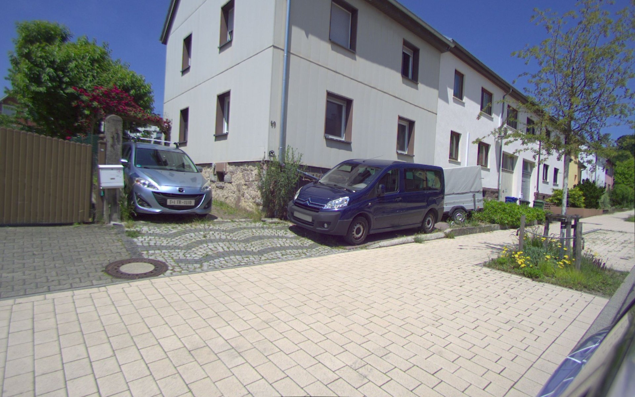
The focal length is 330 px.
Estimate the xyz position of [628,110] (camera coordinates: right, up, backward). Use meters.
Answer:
(5.62, 1.45, -5.85)

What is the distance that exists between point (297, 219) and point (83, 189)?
13.7 feet

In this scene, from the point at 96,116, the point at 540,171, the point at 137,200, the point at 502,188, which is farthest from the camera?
the point at 540,171

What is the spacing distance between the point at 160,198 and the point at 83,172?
1.37 metres

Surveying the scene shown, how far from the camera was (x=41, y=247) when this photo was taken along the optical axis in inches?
184

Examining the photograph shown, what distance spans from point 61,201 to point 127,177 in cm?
149

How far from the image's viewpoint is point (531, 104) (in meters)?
6.50

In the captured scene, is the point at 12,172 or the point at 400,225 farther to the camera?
the point at 400,225

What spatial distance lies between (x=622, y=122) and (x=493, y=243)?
3.71 m

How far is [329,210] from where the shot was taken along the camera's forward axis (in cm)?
692

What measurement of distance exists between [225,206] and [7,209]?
4.95 meters

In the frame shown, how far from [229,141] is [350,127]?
3852 millimetres

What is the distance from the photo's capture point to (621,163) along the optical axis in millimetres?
53285

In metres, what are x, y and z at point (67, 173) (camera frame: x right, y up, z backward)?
(-4.34, 0.36, -5.80)

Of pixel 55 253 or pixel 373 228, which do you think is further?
pixel 373 228

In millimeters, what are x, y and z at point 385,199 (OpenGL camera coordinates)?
(1684, -119, -7648)

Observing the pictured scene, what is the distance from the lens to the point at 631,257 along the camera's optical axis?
8.00 m

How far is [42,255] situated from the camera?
446cm

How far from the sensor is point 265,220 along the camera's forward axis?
8.15m

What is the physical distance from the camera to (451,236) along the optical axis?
9333 millimetres

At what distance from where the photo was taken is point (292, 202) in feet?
25.3

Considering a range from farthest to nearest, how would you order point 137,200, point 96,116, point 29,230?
1. point 96,116
2. point 137,200
3. point 29,230

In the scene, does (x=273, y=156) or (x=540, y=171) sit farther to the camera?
(x=540, y=171)
